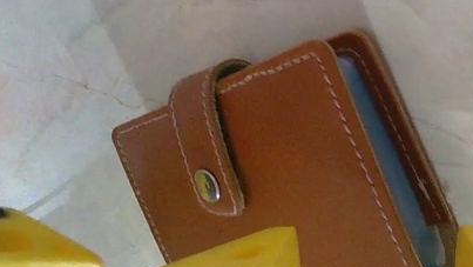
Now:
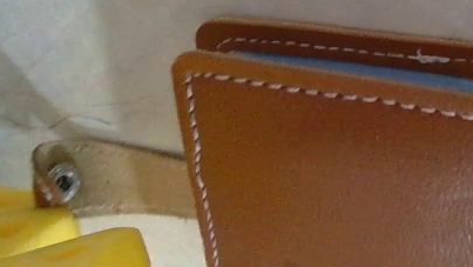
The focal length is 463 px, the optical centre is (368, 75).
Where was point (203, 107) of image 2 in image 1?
moved
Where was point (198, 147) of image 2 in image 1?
moved
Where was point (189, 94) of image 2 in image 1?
moved
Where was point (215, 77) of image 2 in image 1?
moved
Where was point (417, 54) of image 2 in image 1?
moved
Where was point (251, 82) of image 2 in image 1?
moved
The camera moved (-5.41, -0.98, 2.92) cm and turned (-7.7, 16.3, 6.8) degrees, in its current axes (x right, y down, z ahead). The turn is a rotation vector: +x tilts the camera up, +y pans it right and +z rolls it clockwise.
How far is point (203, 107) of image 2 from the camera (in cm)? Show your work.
In image 1: it moved, so can't triangulate
Depth ~ 8.0 cm
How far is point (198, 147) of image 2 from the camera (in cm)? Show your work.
In image 1: it moved, so can't triangulate
Depth ~ 8.5 cm
